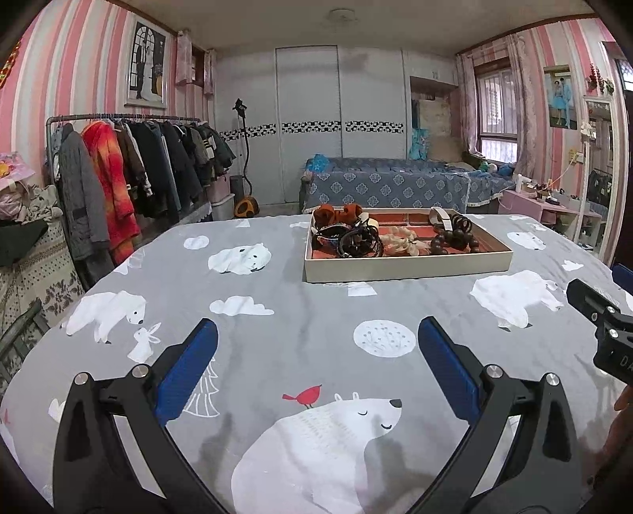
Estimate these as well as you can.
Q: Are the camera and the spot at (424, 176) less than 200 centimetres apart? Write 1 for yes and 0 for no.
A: 1
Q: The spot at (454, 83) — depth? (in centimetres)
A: 277 centimetres.
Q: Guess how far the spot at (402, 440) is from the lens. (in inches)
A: 5 inches.
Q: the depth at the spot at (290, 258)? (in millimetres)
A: 388 millimetres.
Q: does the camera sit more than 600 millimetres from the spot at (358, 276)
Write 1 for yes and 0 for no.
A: 0
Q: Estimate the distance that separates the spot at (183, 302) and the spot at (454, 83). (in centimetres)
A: 444 centimetres.
